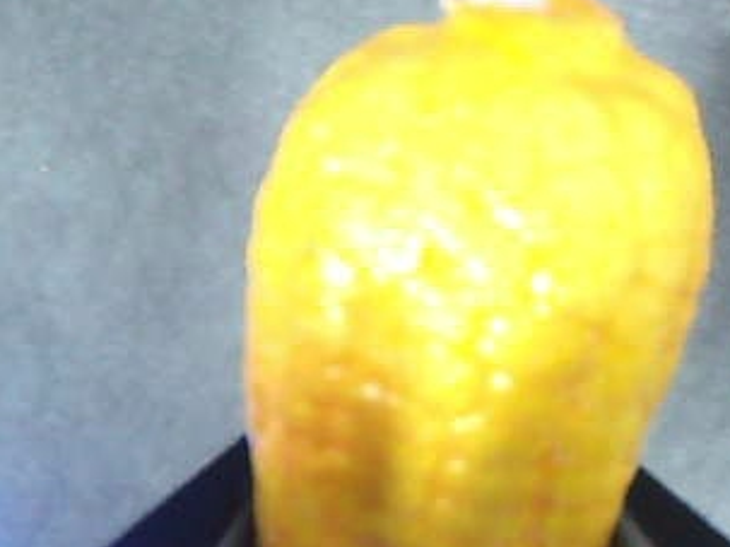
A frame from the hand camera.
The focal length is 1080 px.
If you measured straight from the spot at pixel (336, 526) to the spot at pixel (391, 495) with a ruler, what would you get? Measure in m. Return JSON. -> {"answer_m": 0.006}
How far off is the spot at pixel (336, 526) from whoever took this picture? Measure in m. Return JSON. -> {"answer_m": 0.094}
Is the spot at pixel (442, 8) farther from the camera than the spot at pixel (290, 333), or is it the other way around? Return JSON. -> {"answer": "spot at pixel (442, 8)"}
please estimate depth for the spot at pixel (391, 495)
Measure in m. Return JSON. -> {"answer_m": 0.091}
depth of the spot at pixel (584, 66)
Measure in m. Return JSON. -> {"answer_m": 0.093}
